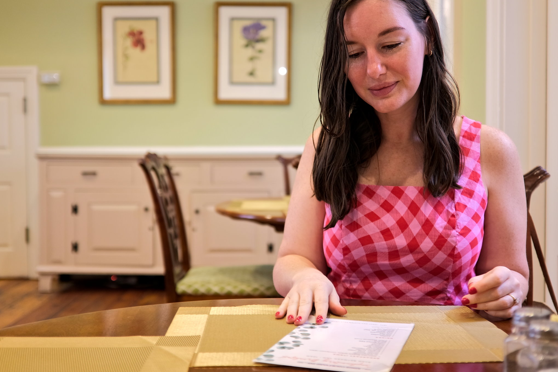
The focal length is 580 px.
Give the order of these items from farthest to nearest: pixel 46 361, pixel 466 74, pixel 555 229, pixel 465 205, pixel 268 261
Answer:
pixel 268 261
pixel 466 74
pixel 555 229
pixel 465 205
pixel 46 361

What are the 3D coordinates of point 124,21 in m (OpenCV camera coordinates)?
(-1.24, -1.32, 4.61)

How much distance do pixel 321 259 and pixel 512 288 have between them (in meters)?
0.52

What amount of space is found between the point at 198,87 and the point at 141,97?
18.3 inches

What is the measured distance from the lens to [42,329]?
0.89 m

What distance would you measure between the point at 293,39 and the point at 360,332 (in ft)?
13.2

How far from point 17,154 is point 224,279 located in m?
3.04

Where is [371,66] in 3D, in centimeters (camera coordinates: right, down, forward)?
(19, -25, 119)

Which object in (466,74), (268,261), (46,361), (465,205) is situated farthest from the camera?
(268,261)

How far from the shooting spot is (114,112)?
15.3 feet

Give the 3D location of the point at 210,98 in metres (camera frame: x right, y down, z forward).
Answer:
(-0.56, -0.71, 4.68)

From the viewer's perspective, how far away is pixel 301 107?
4.66 meters

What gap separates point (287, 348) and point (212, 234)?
3.40 meters

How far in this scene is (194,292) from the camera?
228 cm

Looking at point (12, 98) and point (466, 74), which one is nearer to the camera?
point (466, 74)

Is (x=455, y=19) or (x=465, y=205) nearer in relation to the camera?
(x=465, y=205)

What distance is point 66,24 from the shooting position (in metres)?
4.64

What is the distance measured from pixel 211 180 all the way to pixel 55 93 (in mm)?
1586

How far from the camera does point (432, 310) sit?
3.23ft

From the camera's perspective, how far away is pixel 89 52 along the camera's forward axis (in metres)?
4.66

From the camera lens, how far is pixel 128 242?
4.18 meters

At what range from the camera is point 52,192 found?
4.20 meters

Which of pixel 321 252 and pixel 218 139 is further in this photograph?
pixel 218 139
